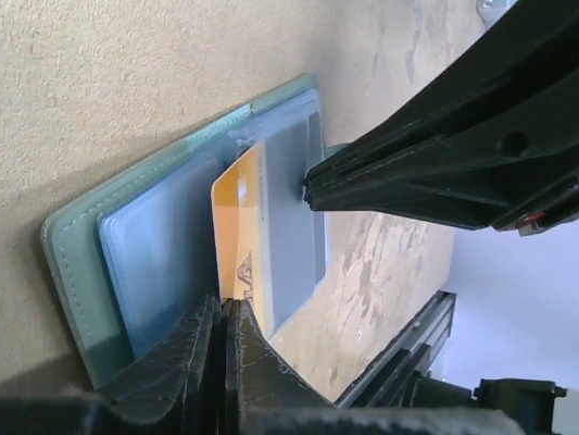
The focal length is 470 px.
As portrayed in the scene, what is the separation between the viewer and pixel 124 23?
0.125 metres

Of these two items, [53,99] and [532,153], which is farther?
[532,153]

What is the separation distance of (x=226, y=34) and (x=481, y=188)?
0.376ft

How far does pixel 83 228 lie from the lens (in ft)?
0.367

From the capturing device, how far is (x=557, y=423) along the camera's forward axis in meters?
0.418

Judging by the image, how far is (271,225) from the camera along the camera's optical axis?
185mm

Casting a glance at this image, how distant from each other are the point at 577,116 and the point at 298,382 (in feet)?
0.389

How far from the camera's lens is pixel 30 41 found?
0.102 metres

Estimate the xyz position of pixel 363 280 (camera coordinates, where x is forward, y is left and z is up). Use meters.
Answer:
(0.353, -0.054, -0.047)

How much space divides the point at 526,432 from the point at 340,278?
25.9 centimetres

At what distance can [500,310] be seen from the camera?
2.432 ft

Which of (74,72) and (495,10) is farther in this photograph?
(495,10)

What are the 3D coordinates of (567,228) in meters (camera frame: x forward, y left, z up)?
(0.685, -0.385, -0.016)

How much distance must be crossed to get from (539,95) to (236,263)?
4.29 inches

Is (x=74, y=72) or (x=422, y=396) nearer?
(x=74, y=72)

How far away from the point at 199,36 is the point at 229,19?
1.9cm

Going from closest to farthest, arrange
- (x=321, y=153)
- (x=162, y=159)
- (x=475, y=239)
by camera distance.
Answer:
(x=162, y=159), (x=321, y=153), (x=475, y=239)

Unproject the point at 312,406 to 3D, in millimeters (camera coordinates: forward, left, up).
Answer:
(72, -3, -29)

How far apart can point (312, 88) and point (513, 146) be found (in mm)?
96

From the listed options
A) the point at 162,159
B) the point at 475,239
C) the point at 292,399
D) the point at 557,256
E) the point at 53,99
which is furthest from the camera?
the point at 475,239

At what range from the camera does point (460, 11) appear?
509mm

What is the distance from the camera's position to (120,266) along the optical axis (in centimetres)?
12.2

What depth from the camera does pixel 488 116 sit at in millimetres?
172
